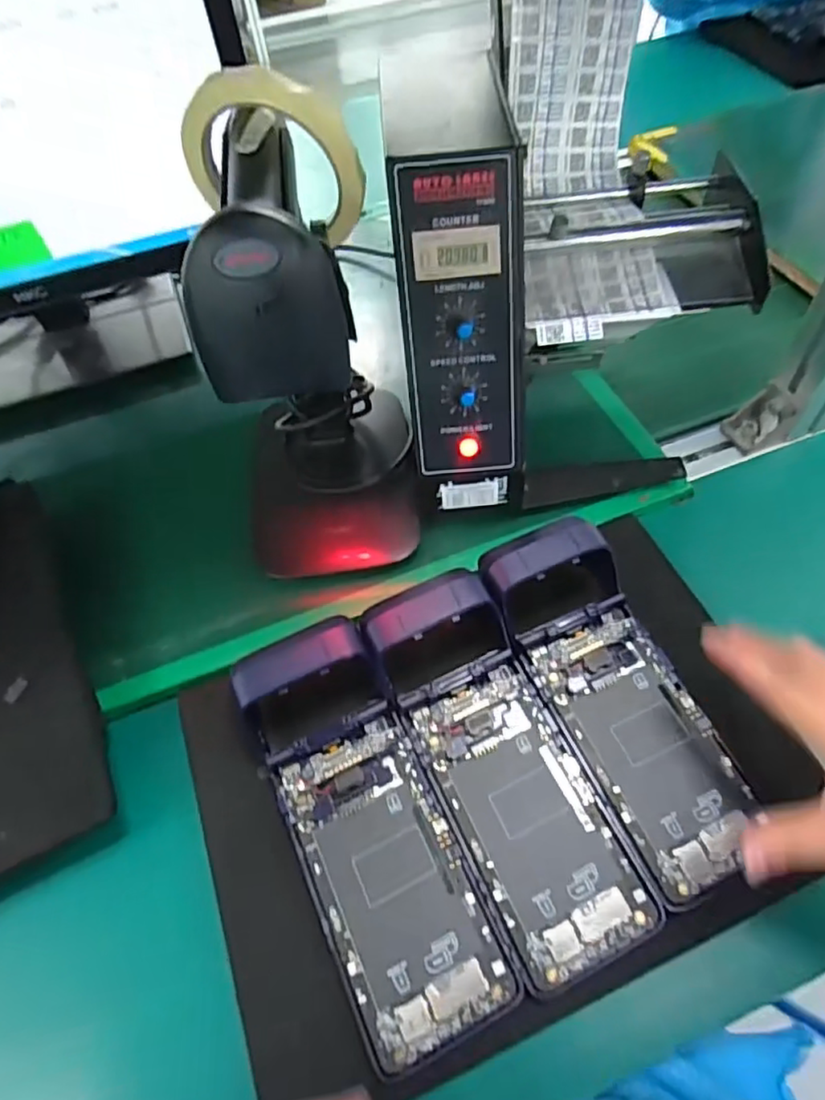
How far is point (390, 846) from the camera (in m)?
0.32
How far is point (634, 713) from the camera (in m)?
0.34
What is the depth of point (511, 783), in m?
0.33
